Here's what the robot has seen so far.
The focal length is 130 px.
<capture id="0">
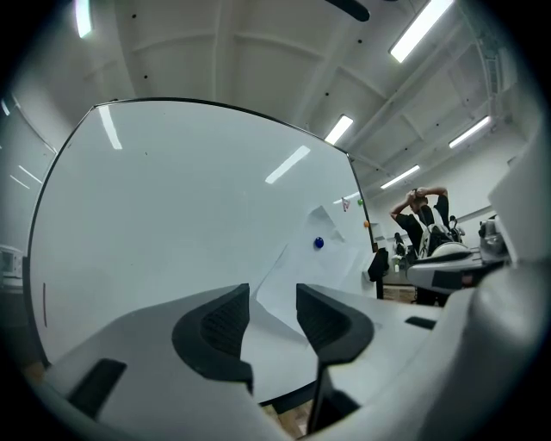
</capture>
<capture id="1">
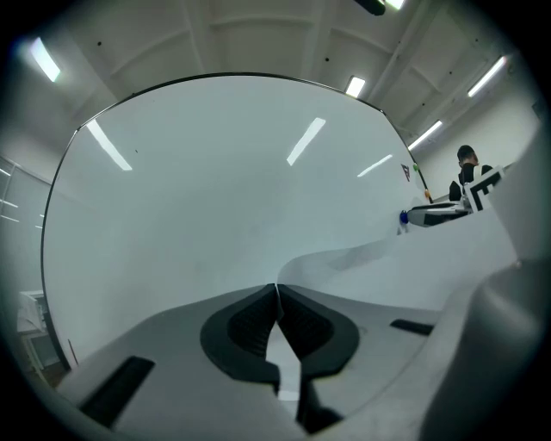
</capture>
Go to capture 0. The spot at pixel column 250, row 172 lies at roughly 12.6 inches from the camera.
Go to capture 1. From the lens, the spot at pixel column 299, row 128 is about 8.2 inches away.
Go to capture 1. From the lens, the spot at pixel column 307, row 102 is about 9.6 inches away.
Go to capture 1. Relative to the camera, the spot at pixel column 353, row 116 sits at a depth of 10.9 inches.
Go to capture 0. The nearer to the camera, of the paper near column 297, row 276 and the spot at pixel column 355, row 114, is the paper near column 297, row 276.
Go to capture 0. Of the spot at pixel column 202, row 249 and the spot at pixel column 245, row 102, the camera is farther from the spot at pixel column 245, row 102.
